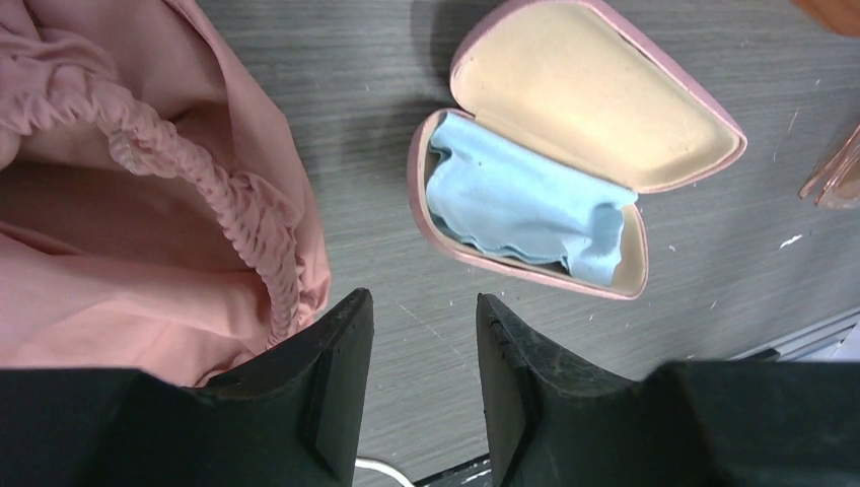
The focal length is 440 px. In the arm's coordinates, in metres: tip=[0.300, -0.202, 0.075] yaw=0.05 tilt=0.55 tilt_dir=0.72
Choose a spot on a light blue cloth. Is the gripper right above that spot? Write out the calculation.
Light blue cloth: at (514, 205)
Going straight down, the gripper lands at: (364, 222)
Offset right in the image ~ 0.063 m
Offset up in the image ~ 0.006 m
Image right, in the arm's axes = (cos(yaw), sin(yaw)) = (cos(0.05), sin(0.05)) = (0.999, 0.050)
Image up, in the arm's axes = (-sin(yaw), cos(yaw)) = (-0.050, 0.999)
Move = offset right * image right + offset up * image up = 0.063 * (0.999, 0.050) + 0.006 * (-0.050, 0.999) = (0.063, 0.009) m
Goal = tip + move = (0.300, -0.202) + (0.063, 0.009) = (0.363, -0.193) m
Length of the move = sqrt(0.063**2 + 0.009**2) = 0.064 m
Lined up (within 0.02 m)? 0.064 >= 0.02, so no
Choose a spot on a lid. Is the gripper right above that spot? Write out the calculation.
Lid: at (565, 81)
Going straight down, the gripper lands at: (364, 222)
Offset right in the image ~ 0.079 m
Offset up in the image ~ 0.058 m
Image right, in the arm's axes = (cos(yaw), sin(yaw)) = (cos(0.05), sin(0.05)) = (0.999, 0.050)
Image up, in the arm's axes = (-sin(yaw), cos(yaw)) = (-0.050, 0.999)
Move = offset right * image right + offset up * image up = 0.079 * (0.999, 0.050) + 0.058 * (-0.050, 0.999) = (0.076, 0.062) m
Goal = tip + move = (0.300, -0.202) + (0.076, 0.062) = (0.376, -0.140) m
Length of the move = sqrt(0.076**2 + 0.062**2) = 0.098 m
Lined up (within 0.02 m)? 0.098 >= 0.02, so no
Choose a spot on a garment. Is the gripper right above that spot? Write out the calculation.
Garment: at (165, 276)
Going straight down, the gripper lands at: (364, 222)
Offset right in the image ~ -0.074 m
Offset up in the image ~ 0.015 m, after correcting for the viewing angle (in raw pixels, the point is below the landing spot)
Image right, in the arm's axes = (cos(yaw), sin(yaw)) = (cos(0.05), sin(0.05)) = (0.999, 0.050)
Image up, in the arm's axes = (-sin(yaw), cos(yaw)) = (-0.050, 0.999)
Move = offset right * image right + offset up * image up = -0.074 * (0.999, 0.050) + 0.015 * (-0.050, 0.999) = (-0.075, 0.011) m
Goal = tip + move = (0.300, -0.202) + (-0.075, 0.011) = (0.225, -0.191) m
Length of the move = sqrt((-0.075)**2 + 0.011**2) = 0.076 m
Lined up (within 0.02 m)? 0.076 >= 0.02, so no
